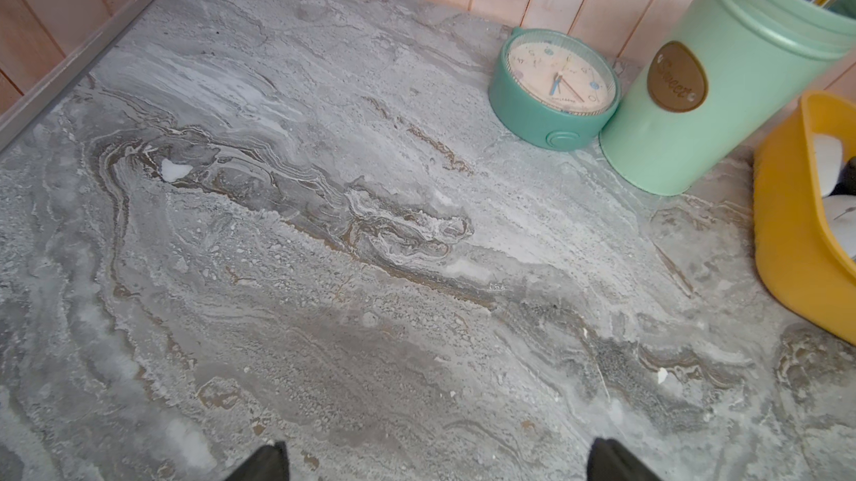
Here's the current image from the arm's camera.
Compared with the spot now at the image centre, does the storage box at (809, 272) slip out of the picture earlier or later when the camera turns left? earlier
In a 1x2 grid whose cells are indexed by decreasing x, which cell contains the storage box at (809, 272), column 1 or column 0? column 0
In the camera's image, would moving the green clock straight to the left head it toward the white mouse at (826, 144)? no
With only leftward moves allowed in the camera's view, which of the white mouse or the green clock should be moved to close the gap between them? the white mouse
